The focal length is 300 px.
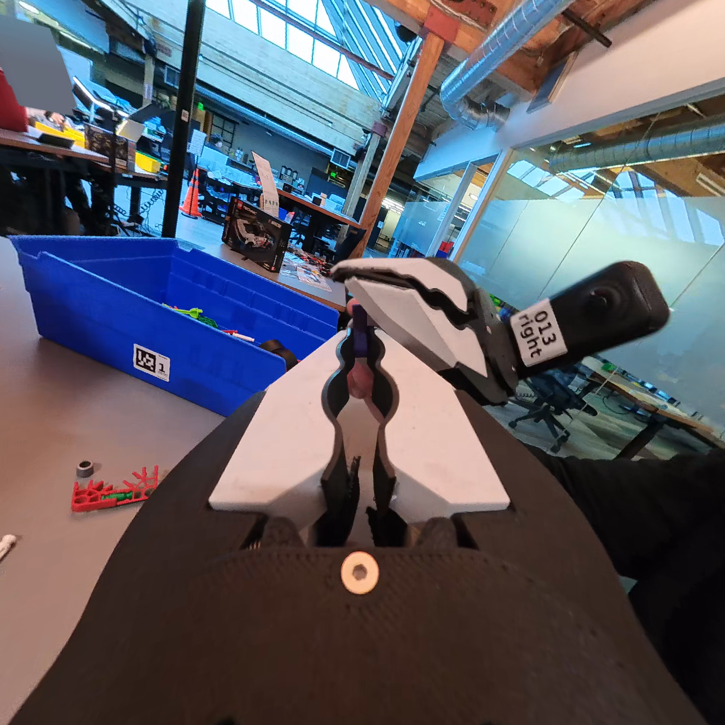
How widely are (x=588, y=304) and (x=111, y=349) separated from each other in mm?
419

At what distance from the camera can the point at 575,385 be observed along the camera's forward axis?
9.402 ft

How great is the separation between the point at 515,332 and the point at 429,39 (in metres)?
4.34

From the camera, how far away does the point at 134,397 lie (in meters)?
0.31

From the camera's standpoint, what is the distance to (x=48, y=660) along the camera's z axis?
14.8cm

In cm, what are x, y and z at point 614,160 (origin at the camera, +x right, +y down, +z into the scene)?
(243.9, -195.7, 294.3)

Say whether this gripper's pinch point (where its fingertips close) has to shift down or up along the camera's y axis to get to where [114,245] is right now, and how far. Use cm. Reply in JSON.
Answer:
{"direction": "up", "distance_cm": 12.9}

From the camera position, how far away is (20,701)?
0.14 meters

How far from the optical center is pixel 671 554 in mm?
275

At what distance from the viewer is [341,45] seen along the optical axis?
4.96 metres

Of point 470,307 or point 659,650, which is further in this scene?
point 659,650

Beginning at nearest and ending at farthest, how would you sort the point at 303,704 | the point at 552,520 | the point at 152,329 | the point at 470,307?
1. the point at 303,704
2. the point at 552,520
3. the point at 470,307
4. the point at 152,329

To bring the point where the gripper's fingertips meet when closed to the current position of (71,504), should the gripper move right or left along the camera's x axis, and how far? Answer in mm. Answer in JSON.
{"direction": "left", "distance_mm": 192}

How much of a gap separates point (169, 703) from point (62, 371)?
15.02 inches

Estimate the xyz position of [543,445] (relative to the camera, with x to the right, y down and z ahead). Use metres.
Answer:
(1.555, 0.715, 2.613)

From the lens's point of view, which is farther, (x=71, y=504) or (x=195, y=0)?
(x=195, y=0)

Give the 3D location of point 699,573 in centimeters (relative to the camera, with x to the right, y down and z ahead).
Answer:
(27.6, 17.3, 24.9)

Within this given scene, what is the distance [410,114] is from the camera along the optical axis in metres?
3.28

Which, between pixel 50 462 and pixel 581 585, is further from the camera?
pixel 50 462

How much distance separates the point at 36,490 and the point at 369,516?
0.25m

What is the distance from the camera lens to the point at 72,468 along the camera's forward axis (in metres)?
0.23

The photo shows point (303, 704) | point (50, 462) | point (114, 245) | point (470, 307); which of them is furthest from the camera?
point (114, 245)

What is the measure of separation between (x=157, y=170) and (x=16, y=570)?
3910mm

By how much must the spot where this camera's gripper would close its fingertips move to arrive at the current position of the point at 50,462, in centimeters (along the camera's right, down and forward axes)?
(-23.1, 8.9, 7.3)

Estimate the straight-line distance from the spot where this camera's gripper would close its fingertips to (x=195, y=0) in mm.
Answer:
1493

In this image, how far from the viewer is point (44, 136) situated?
69.32 inches
